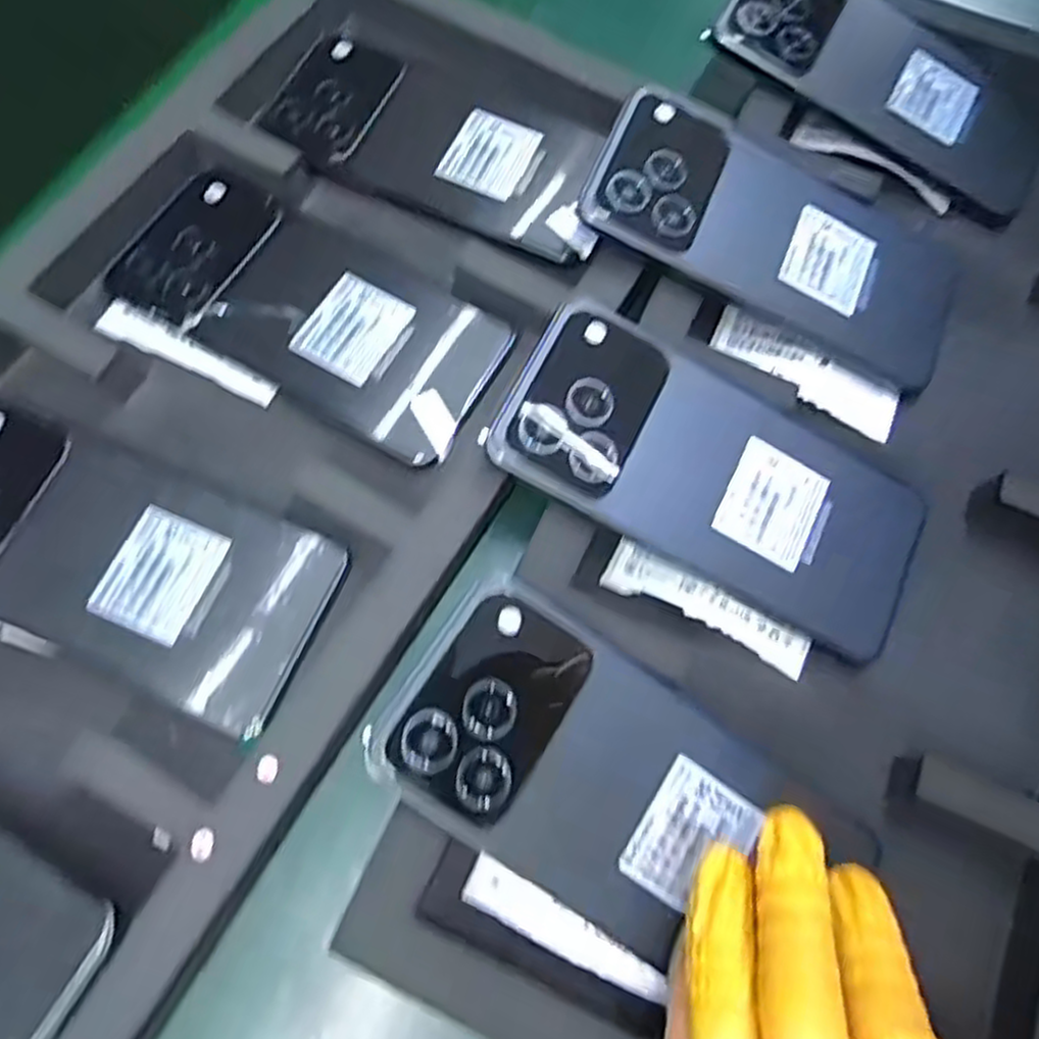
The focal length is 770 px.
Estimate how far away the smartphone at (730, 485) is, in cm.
28.8
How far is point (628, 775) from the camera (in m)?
0.25
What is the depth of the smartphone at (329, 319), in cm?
31.9
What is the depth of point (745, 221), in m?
0.32
